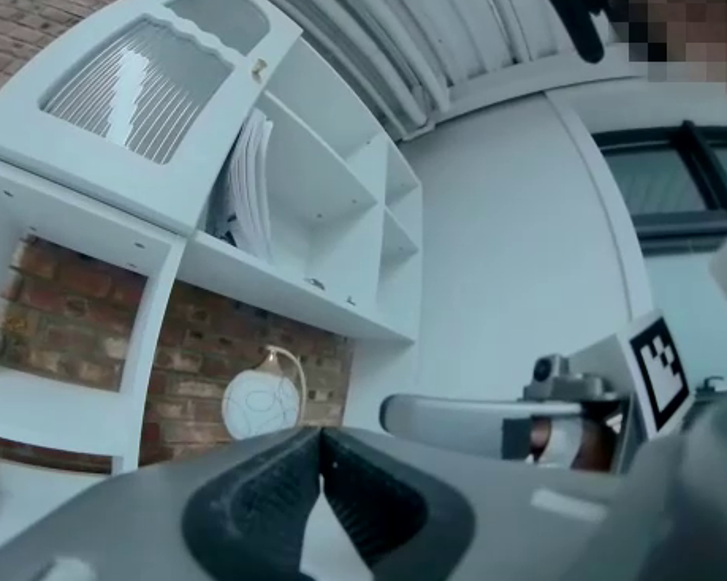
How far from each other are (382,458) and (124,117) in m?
0.388

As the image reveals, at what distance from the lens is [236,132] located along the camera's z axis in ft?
0.912

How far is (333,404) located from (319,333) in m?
0.288

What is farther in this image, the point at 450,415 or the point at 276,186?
the point at 276,186

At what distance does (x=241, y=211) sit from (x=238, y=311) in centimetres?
35.7

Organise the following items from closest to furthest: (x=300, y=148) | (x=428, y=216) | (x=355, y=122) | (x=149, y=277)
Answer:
(x=149, y=277) → (x=300, y=148) → (x=355, y=122) → (x=428, y=216)

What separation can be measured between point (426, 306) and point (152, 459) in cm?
112.0

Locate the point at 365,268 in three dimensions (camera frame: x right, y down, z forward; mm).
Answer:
(5, -56, 601)

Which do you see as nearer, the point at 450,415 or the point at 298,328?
the point at 450,415

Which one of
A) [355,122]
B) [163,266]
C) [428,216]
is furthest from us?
[428,216]

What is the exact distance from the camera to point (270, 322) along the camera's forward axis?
653 mm

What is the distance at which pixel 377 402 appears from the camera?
0.759 metres

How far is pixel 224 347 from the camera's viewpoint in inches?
20.73

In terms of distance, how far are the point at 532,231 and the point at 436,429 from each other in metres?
1.157

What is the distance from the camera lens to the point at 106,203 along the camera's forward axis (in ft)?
0.511

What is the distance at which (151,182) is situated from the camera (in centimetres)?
18.5

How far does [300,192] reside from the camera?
2.014 ft

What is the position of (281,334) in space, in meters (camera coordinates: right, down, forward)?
(-0.246, 0.134, 0.681)

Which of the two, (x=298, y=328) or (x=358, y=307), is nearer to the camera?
(x=358, y=307)

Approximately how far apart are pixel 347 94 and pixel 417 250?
1.826ft

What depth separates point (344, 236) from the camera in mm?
670

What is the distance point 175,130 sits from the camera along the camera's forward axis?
0.210 metres

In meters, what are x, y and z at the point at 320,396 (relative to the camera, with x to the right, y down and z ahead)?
(-0.144, 0.380, 0.794)
